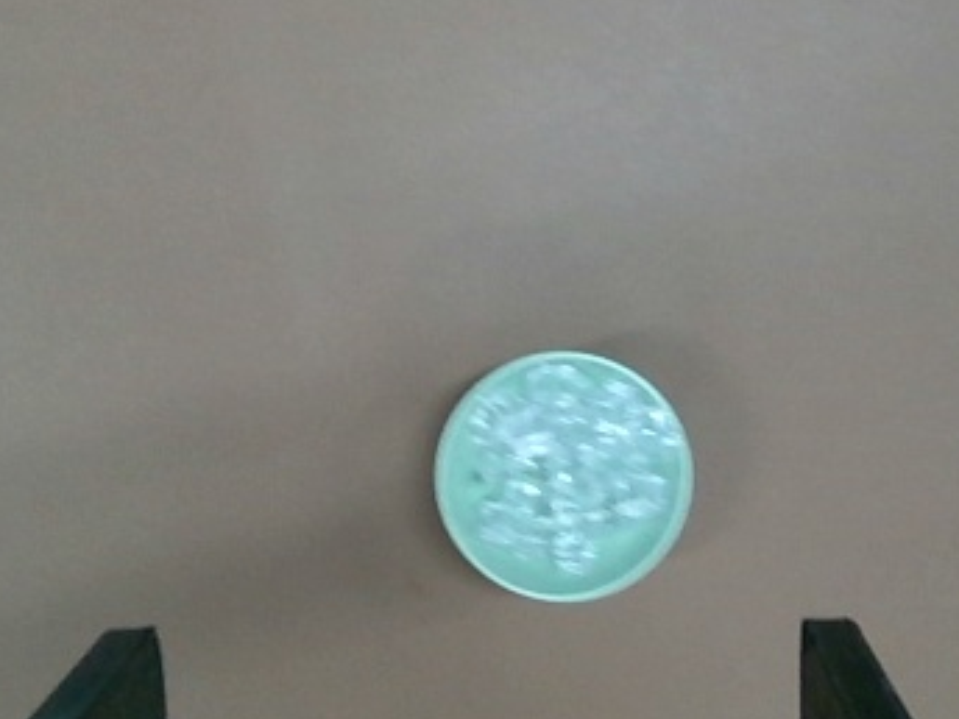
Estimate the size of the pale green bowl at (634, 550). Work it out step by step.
Physical size ≈ 13.8 cm
Edge pixels: (436, 476), (692, 476)
Size in the image = 692 - 436 = 256 px
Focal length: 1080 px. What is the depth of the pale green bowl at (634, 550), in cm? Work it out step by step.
Distance = focal length * physical size / size in the image = 1080 * 13.8 / 256 = 58.2 cm
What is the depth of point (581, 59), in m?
0.621
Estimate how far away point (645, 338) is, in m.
0.628
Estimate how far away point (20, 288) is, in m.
0.612
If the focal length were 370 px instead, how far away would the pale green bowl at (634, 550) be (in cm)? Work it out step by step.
Distance = focal length * physical size / size in the image = 370 * 13.8 / 256 = 19.9 cm
